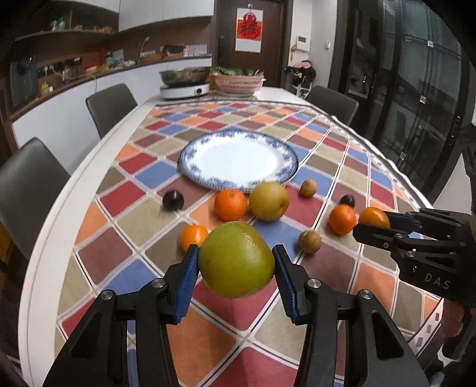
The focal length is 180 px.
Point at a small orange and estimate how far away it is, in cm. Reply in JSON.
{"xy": [193, 236], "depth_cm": 18.0}
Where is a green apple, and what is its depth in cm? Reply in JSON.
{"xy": [236, 259], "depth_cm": 8.9}
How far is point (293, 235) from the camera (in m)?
0.217
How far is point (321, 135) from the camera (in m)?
0.466
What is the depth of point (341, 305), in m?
0.062
